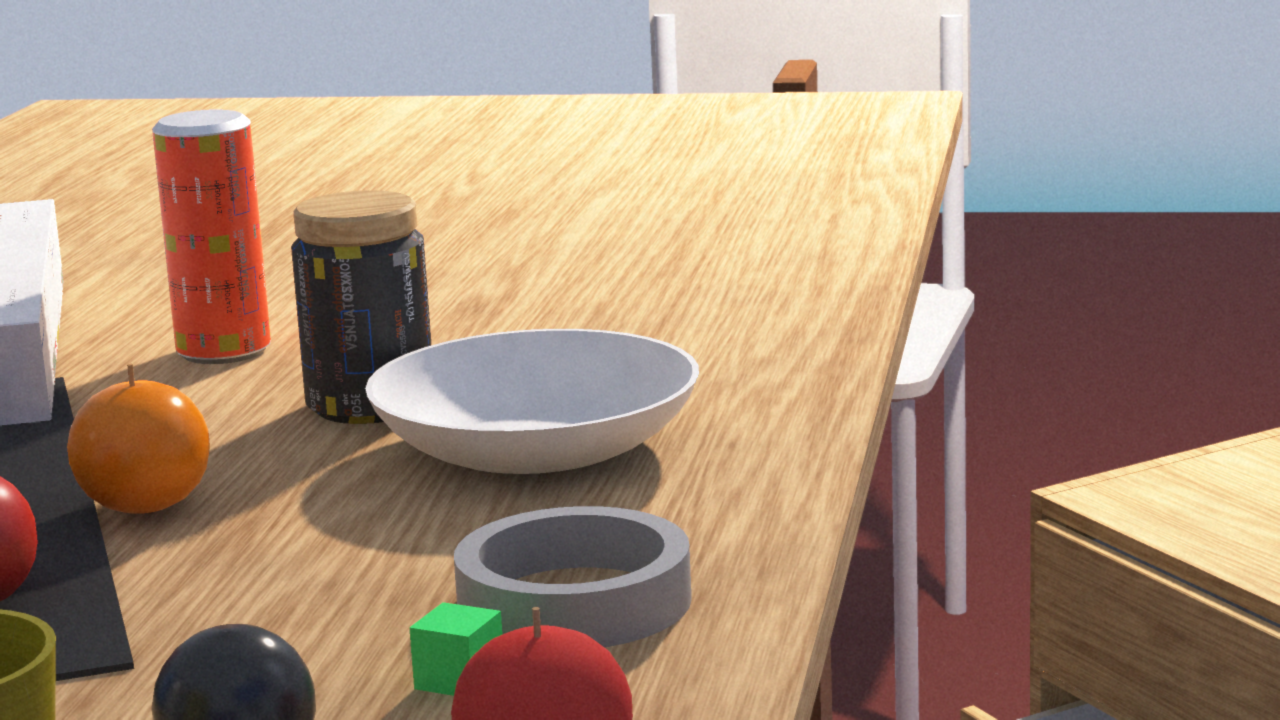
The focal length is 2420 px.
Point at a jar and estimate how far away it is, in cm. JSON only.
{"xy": [356, 295], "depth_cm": 120.0}
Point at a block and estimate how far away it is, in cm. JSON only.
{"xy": [449, 644], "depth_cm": 90.6}
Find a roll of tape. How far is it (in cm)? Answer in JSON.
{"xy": [579, 547], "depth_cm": 102.6}
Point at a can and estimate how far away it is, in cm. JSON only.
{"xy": [212, 235], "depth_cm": 131.3}
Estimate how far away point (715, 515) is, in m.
1.081
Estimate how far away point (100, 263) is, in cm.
156.5
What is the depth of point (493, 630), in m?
0.919
